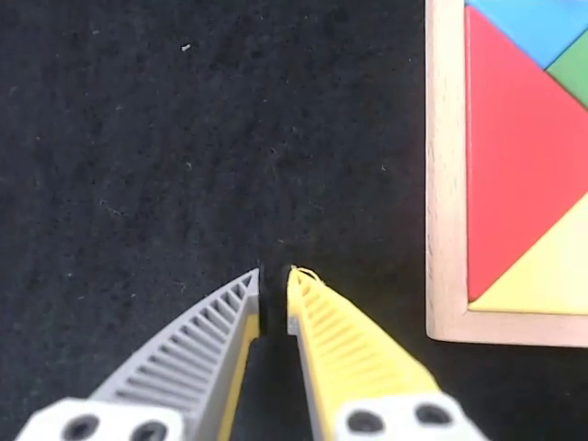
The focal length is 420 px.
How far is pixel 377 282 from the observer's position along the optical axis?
0.134 meters

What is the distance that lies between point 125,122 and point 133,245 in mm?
42

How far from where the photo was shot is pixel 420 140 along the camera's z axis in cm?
13.8

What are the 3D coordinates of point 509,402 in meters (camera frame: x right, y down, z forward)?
(0.069, 0.058, 0.129)

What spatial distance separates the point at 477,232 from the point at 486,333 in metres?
0.031

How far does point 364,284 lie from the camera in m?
0.135

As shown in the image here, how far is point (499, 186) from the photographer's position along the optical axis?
12.9 centimetres

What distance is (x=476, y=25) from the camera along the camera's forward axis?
13.4cm

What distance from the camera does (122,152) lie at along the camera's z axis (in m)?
0.143

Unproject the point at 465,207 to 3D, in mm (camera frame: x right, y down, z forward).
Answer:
(56, -3, 130)

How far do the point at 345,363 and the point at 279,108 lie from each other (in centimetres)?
8.6

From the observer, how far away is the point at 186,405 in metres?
0.076

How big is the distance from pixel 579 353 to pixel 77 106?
18.3 centimetres

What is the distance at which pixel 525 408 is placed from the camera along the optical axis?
0.128m

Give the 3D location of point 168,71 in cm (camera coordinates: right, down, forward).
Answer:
(-4.0, -5.0, 14.5)

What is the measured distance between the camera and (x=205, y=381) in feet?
0.269

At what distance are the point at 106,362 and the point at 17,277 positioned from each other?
4.2 cm

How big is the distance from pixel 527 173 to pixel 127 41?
139mm
